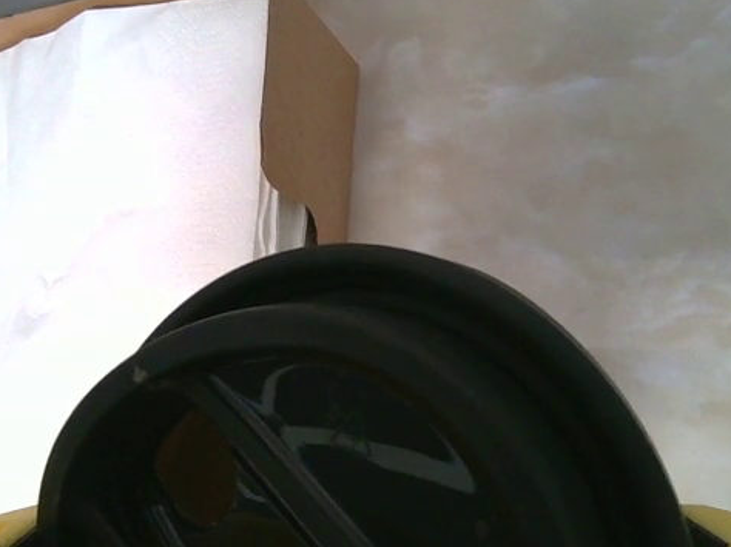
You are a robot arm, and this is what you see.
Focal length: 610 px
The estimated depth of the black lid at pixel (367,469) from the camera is 2.8 in.
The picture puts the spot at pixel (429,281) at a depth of 3.0 in.
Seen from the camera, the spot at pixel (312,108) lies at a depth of 7.4 in.
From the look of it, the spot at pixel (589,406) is 2.7 in from the camera.
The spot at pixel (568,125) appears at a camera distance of 7.3 in.
